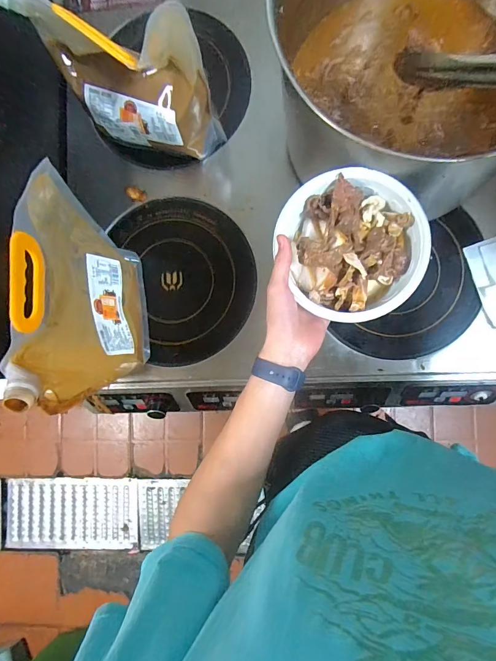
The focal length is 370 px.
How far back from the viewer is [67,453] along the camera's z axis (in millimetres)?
1506

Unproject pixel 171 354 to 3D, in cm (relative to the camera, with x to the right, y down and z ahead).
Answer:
(-12.6, 4.2, 61.5)

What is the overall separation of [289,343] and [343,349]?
20.9 centimetres

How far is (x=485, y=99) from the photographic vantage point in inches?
20.59

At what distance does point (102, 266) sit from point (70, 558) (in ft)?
4.817

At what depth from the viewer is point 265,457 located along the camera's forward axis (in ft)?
1.307

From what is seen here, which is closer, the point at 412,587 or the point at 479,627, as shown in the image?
the point at 479,627

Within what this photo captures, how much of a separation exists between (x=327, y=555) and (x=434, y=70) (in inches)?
18.11

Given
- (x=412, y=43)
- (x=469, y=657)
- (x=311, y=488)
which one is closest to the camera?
(x=469, y=657)

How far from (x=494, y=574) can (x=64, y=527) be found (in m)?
1.732

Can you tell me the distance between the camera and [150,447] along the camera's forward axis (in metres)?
1.475

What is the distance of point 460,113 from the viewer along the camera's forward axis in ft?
1.735

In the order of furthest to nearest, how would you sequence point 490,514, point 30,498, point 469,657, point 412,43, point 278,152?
point 30,498 → point 278,152 → point 412,43 → point 490,514 → point 469,657

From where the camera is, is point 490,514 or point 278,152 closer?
point 490,514

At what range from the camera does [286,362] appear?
0.403 metres

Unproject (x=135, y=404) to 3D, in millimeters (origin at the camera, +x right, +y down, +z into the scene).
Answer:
(-199, 133, 652)

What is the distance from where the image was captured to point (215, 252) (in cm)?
62.6

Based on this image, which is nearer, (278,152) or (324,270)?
(324,270)

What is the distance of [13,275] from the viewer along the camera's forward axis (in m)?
0.373

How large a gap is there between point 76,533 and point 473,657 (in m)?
1.702

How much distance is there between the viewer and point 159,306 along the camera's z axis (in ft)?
2.055

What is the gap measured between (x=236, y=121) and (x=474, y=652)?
724mm

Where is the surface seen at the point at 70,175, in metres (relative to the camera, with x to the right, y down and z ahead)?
(-0.315, -0.273, 0.685)
